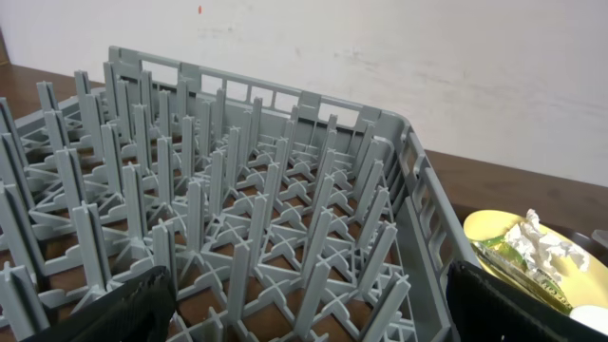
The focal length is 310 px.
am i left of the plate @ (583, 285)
yes
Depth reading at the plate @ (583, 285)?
36.7 centimeters
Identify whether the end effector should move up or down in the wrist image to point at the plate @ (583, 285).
down
